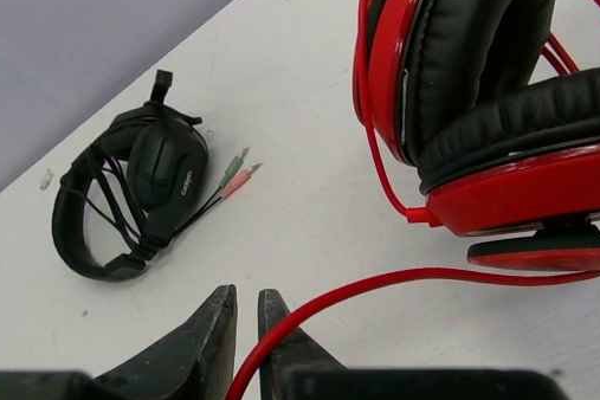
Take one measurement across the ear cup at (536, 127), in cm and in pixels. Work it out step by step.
Real size ≈ 2.0 cm
Edge pixels: (526, 86), (543, 152)
Apparent size = sqrt((543 - 526)^2 + (152 - 86)^2) = 68 px
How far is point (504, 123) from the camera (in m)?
0.139
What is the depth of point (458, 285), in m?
0.307
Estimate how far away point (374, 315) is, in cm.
32.8
